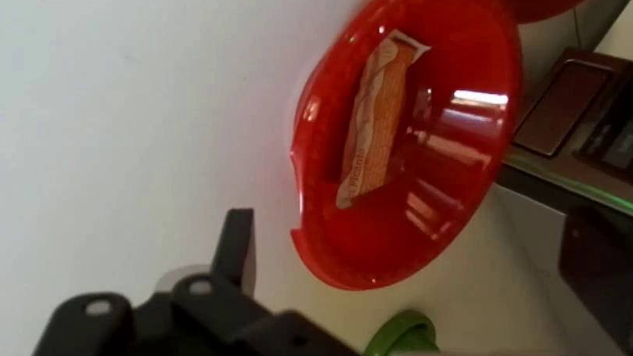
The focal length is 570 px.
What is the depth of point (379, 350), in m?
0.366
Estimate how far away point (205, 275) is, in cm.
11.9
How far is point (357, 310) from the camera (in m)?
0.342
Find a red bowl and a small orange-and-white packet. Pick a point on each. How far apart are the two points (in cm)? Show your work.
Red bowl: at (367, 243), depth ≈ 28.6 cm
Small orange-and-white packet: at (378, 106), depth ≈ 27.4 cm
Gap across the image ≈ 6.7 cm
Depth gap = 28.6 − 27.4 = 1.2 cm
Distance = √(gap across the image² + depth gap²) = √(6.7² + 1.2²) = 6.8 cm
